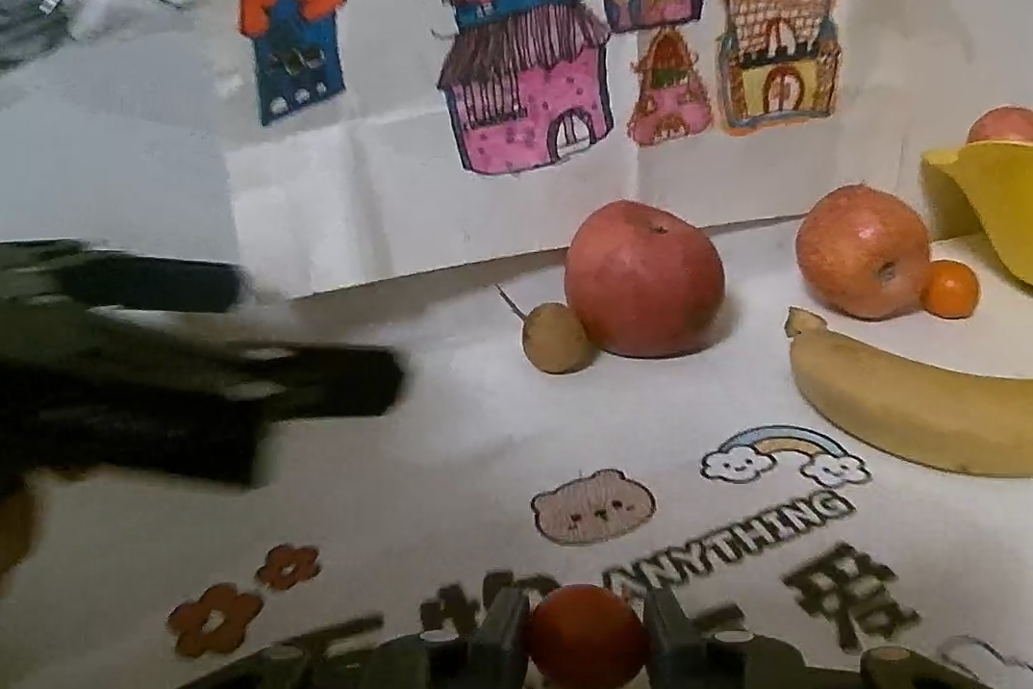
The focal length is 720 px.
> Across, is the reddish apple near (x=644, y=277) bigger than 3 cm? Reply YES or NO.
YES
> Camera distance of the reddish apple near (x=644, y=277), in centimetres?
around 29.7 cm
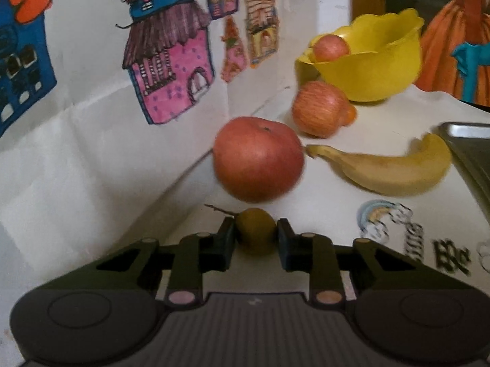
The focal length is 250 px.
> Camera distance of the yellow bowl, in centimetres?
around 27.9 cm
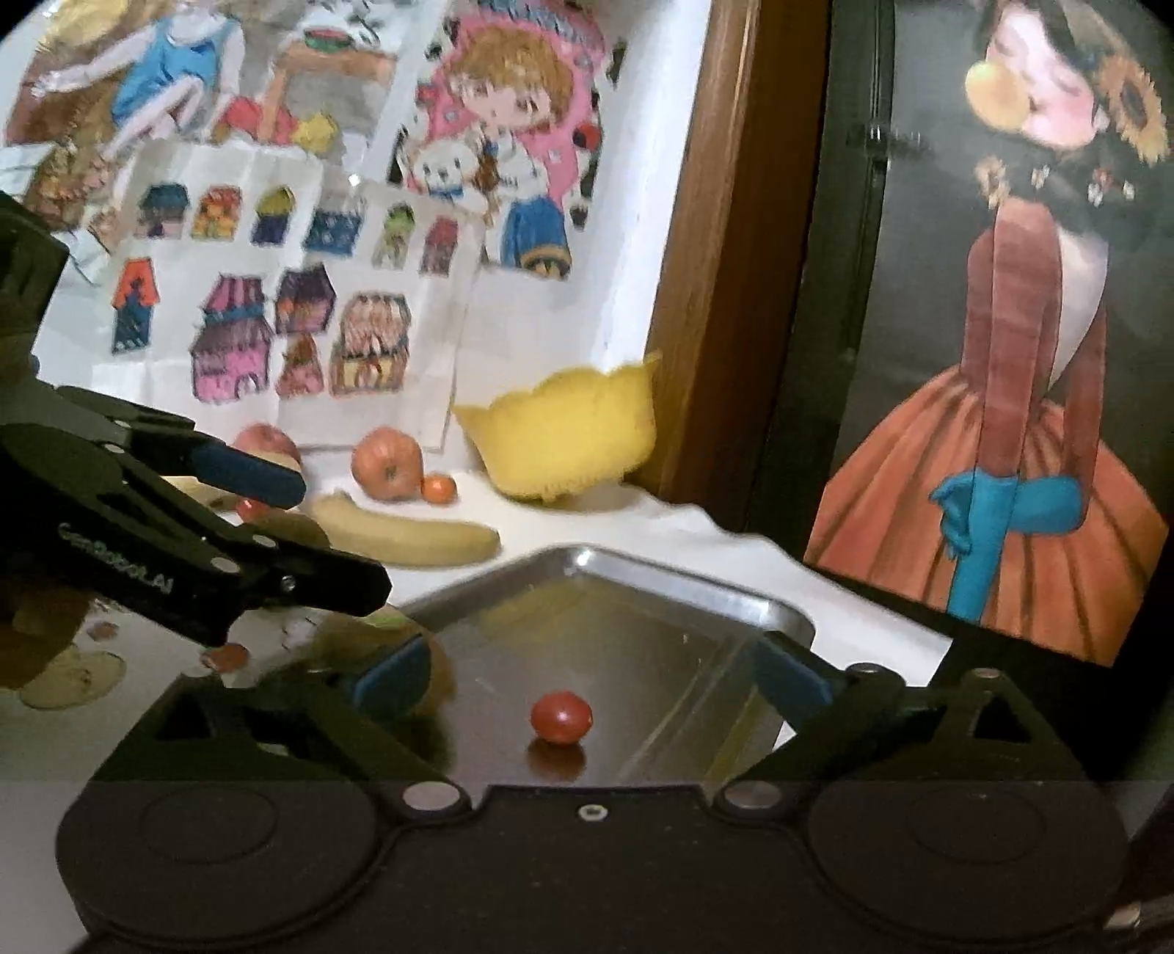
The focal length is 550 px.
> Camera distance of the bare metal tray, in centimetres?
around 32.2 cm
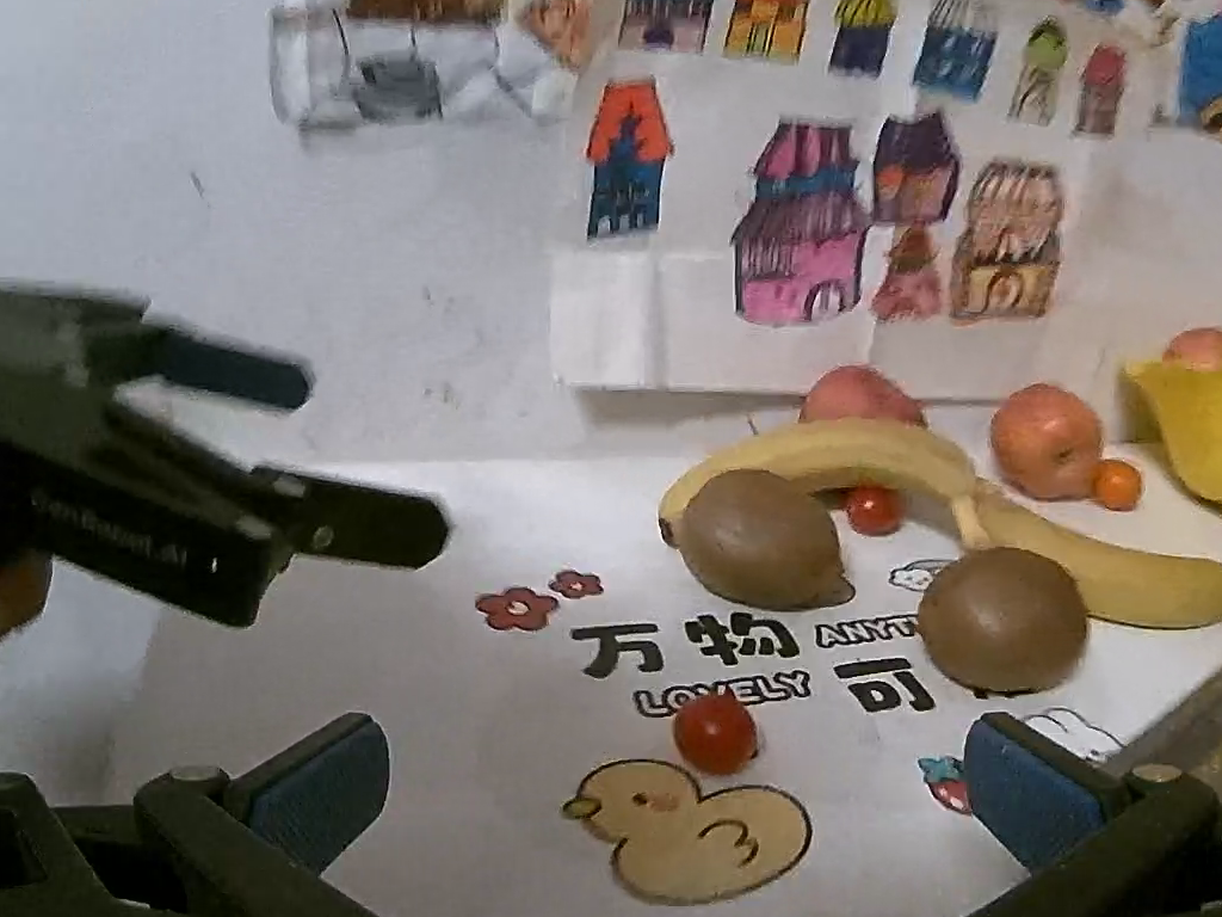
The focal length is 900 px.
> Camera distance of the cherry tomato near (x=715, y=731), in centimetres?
around 27.0 cm
